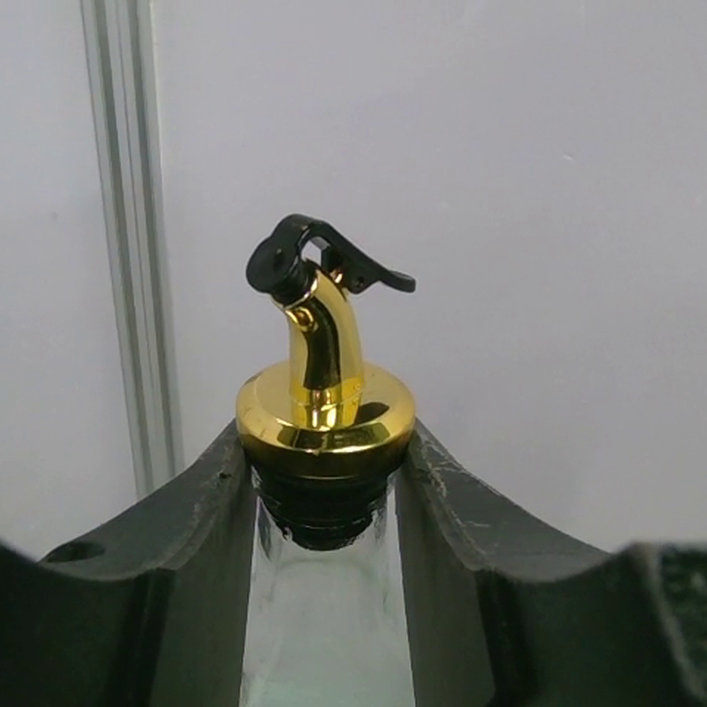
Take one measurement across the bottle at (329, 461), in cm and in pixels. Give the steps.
Physical size ~ 2.9 cm
Opposite edges: (251, 461), (401, 461)
Size in pixels = 401 - 251 = 150 px
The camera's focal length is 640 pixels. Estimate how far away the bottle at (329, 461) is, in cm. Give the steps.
Distance from the camera = focal length * physical size / size in pixels = 640 * 2.9 / 150 = 12.4 cm
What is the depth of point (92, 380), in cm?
47.7
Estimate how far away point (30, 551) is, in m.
0.46
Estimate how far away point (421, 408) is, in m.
0.44
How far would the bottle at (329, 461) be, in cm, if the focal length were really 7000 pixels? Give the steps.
Distance from the camera = focal length * physical size / size in pixels = 7000 * 2.9 / 150 = 135.3 cm
